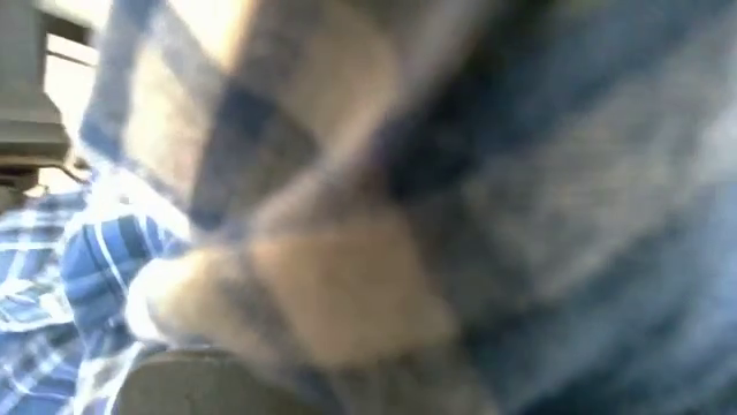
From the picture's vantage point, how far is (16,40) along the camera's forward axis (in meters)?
0.38

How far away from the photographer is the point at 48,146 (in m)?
0.41

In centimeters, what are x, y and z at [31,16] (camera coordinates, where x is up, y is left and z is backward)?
(19.8, 34.9, -37.9)

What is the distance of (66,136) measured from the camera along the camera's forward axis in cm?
41.7

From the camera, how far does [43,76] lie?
1.318 feet

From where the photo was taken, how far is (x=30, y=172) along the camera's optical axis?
413 mm

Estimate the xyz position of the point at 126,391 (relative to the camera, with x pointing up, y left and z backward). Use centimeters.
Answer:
(-1.7, 2.3, -3.5)

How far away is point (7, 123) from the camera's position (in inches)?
14.75

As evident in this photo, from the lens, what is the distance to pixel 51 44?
1.335 ft

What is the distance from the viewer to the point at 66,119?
1.372 ft

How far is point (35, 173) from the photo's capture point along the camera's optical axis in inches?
16.39
